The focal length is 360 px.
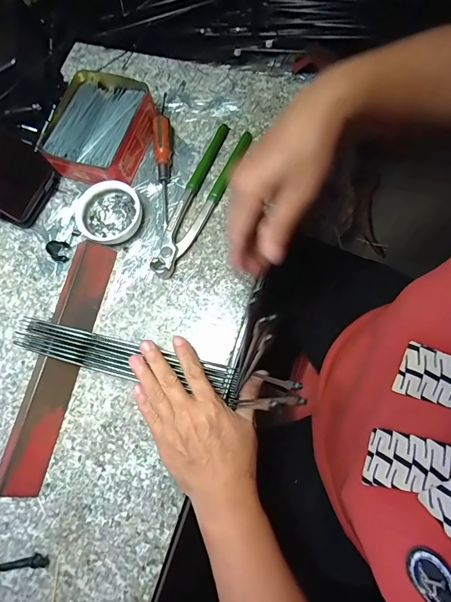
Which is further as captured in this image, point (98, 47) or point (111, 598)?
point (98, 47)

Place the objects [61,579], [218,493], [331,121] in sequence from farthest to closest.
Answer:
[61,579], [218,493], [331,121]

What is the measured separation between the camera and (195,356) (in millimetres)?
355

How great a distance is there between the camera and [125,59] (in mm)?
495

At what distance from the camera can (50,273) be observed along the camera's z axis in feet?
1.37

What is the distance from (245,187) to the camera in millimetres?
273

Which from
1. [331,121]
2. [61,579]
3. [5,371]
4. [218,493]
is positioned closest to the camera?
[331,121]

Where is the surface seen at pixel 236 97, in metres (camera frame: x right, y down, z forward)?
(0.014, -0.258, 0.456)

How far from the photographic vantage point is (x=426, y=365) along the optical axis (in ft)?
0.85

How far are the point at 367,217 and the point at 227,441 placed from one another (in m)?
1.06

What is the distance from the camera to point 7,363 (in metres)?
0.40

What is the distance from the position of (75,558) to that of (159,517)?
0.284 feet

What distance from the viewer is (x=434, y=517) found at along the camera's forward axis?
208mm

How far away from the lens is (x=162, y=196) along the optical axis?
423 millimetres

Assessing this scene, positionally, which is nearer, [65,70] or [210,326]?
[210,326]

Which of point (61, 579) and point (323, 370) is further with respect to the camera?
point (323, 370)

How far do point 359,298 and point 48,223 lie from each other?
414 mm

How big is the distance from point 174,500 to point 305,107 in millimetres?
353

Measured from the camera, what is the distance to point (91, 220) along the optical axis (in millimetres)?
420

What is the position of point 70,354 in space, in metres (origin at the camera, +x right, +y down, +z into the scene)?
(-0.155, 0.053, 0.361)

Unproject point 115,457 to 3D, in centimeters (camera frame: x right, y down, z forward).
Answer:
(-10.9, 15.4, 35.5)

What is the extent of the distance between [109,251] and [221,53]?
1.040 feet

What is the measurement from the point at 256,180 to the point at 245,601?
0.32m
